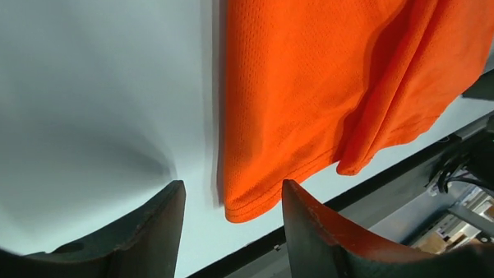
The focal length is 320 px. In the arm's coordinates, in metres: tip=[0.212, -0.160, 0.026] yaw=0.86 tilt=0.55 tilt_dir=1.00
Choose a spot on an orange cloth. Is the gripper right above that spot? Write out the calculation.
Orange cloth: at (353, 45)
Where the gripper would land: (209, 155)
Error right in the picture ≈ 0.082 m
Error up in the picture ≈ 0.039 m
Picture right, in the arm's axes = (cos(yaw), sin(yaw)) = (cos(0.86), sin(0.86)) = (0.652, 0.758)
Picture up, in the arm's axes = (-sin(yaw), cos(yaw)) = (-0.758, 0.652)
Move = error right × picture right + error up × picture up = 0.082 × (0.652, 0.758) + 0.039 × (-0.758, 0.652) = (0.024, 0.088) m
Target = tip + move = (0.212, -0.160) + (0.024, 0.088) = (0.236, -0.072) m
Length of the move = √(0.024² + 0.088²) = 0.091 m
Lined up (within 0.02 m)? 0.091 ≥ 0.02, so no
